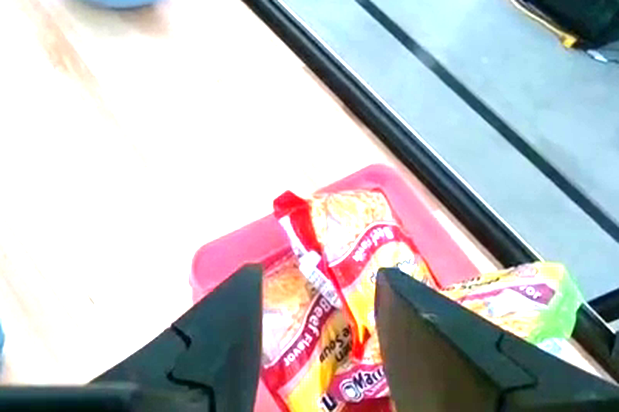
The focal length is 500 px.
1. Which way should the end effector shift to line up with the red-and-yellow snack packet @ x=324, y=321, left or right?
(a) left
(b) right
(b) right
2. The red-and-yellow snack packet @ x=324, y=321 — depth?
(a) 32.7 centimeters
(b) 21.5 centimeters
(a) 32.7 centimeters
